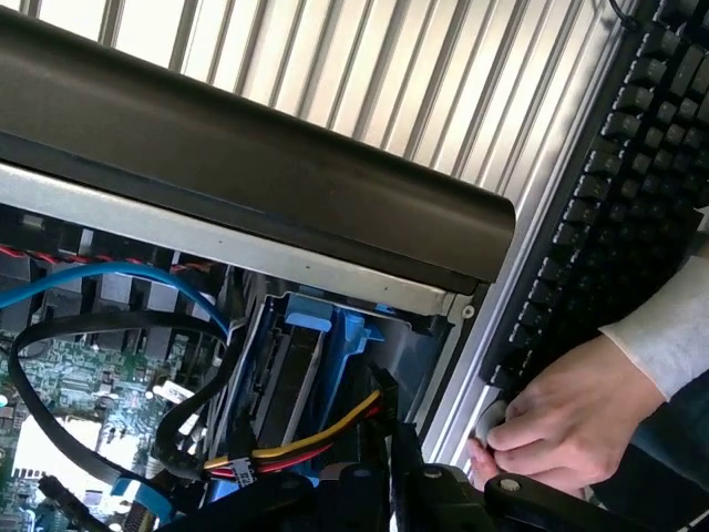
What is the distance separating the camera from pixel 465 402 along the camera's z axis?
1.261 feet

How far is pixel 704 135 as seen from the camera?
0.326 metres

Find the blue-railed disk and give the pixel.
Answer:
(312, 326)

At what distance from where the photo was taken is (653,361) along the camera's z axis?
31.2 centimetres

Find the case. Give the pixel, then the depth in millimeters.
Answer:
(277, 188), 131 millimeters

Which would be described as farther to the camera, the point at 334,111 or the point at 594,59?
the point at 594,59

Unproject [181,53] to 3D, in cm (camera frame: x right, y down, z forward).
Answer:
(-10.5, -13.3, 26.4)

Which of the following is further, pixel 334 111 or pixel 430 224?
pixel 334 111

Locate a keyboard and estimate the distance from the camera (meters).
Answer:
[620, 198], 0.325 meters

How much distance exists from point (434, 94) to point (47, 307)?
26.6 centimetres

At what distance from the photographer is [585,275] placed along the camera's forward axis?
0.333 metres

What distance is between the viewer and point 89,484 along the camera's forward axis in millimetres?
302

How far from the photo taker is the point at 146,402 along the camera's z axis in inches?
11.65

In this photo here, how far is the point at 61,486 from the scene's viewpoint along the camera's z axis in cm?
23.4

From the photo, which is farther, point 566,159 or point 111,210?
point 566,159

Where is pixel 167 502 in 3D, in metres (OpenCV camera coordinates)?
(-0.057, 0.071, 0.133)

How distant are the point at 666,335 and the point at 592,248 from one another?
8.0cm

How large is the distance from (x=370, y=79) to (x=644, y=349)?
27.5 centimetres

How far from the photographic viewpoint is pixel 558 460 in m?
0.316
